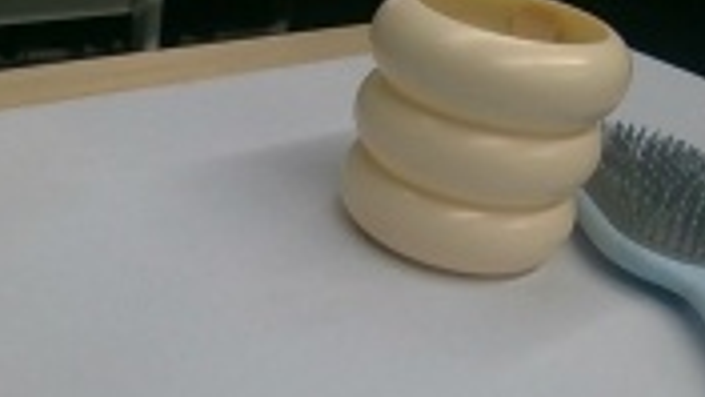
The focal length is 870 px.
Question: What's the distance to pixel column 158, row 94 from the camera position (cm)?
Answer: The range from the camera to pixel column 158, row 94 is 47.6 centimetres.

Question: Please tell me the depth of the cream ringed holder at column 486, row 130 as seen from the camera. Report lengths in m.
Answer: The cream ringed holder at column 486, row 130 lies at roughly 0.340 metres from the camera.

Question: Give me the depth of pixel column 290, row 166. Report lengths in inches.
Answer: In camera coordinates, pixel column 290, row 166 has a depth of 17.0 inches.

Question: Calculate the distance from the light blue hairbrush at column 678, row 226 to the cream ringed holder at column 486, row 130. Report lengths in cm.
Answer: The estimated distance from the cream ringed holder at column 486, row 130 to the light blue hairbrush at column 678, row 226 is 11.7 centimetres.

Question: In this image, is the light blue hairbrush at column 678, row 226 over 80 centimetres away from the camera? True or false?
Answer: False.

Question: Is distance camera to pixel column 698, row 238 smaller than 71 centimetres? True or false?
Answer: True.

